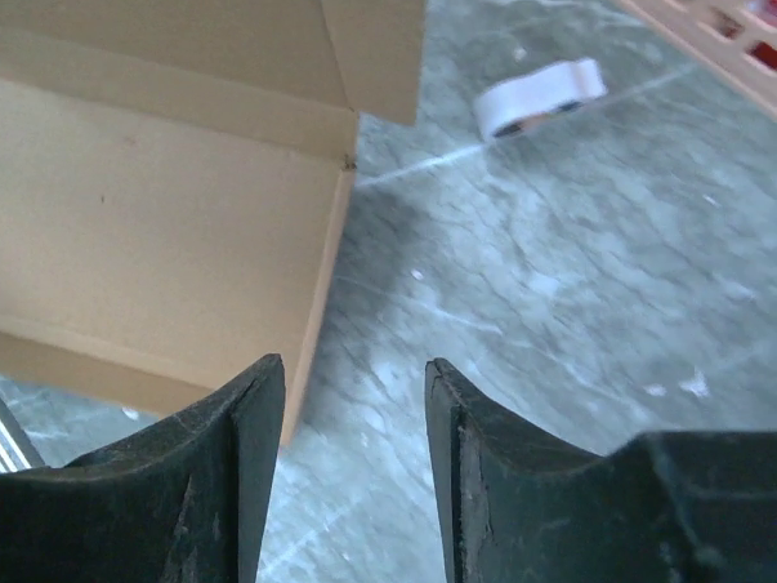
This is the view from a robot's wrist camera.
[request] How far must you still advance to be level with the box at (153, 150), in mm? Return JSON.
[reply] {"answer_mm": 120}
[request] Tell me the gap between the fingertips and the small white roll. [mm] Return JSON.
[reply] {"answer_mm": 135}
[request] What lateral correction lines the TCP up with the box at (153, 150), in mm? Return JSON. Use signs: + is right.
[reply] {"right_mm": -99}
